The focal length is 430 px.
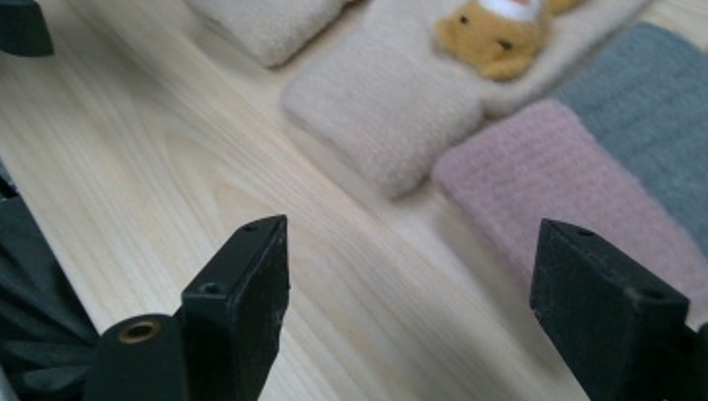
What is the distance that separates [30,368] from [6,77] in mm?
174

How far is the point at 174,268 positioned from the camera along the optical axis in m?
0.17

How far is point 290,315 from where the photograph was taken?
152 mm

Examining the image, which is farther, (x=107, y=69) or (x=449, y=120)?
(x=107, y=69)

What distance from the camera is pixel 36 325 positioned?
272 millimetres

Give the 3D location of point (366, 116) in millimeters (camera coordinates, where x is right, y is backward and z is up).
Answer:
(5, -164, 32)

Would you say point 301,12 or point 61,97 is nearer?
point 301,12

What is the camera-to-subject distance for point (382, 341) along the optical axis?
0.14m

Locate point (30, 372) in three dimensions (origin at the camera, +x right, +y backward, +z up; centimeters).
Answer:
(-19.7, -26.2, -10.5)

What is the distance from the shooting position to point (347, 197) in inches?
6.69

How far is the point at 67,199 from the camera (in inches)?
7.84

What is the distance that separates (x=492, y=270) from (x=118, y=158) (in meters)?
0.17

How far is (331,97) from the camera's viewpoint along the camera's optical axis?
173mm

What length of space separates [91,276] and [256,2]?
0.462ft

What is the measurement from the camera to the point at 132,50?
242 mm

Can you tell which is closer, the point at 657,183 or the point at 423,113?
the point at 657,183

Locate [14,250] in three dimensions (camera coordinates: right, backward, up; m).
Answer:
(-0.226, -0.290, -0.034)

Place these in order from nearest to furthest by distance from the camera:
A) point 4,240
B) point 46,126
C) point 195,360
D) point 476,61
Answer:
point 195,360 → point 476,61 → point 46,126 → point 4,240

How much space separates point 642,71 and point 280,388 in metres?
0.17

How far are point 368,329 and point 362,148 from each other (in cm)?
6.4

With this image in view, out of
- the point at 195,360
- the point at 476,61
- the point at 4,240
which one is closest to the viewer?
the point at 195,360

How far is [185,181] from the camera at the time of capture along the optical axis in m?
0.19
